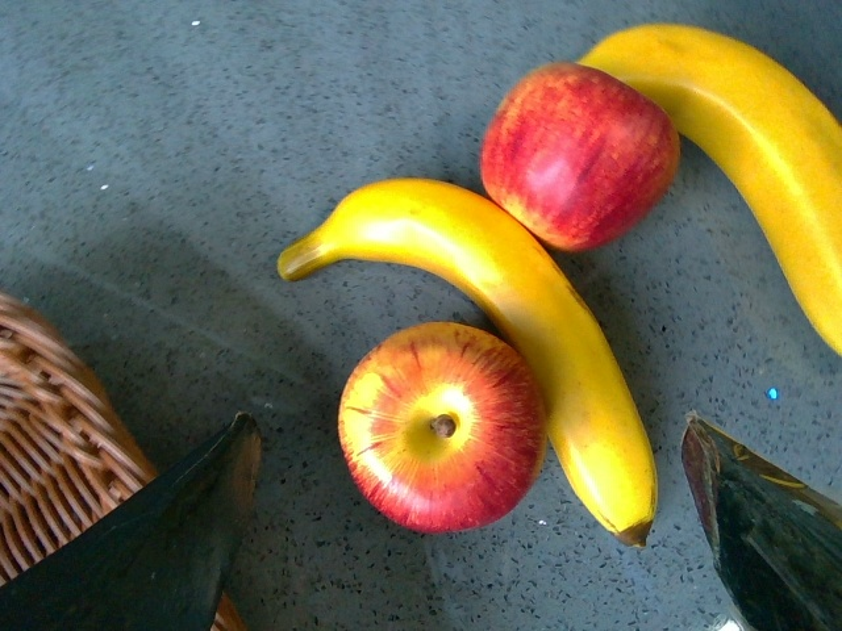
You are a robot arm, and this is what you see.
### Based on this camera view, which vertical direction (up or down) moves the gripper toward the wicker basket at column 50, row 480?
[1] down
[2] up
[1] down

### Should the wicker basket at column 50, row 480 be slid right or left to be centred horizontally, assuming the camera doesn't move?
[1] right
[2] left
[1] right

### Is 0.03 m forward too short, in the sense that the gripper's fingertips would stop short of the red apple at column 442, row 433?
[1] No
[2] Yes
[2] Yes

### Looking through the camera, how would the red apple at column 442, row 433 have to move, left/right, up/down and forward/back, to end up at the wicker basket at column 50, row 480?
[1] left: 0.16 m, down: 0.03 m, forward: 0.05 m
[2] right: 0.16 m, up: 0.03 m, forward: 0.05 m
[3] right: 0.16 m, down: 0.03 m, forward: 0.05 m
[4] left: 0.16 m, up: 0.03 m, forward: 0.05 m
[1] left: 0.16 m, down: 0.03 m, forward: 0.05 m

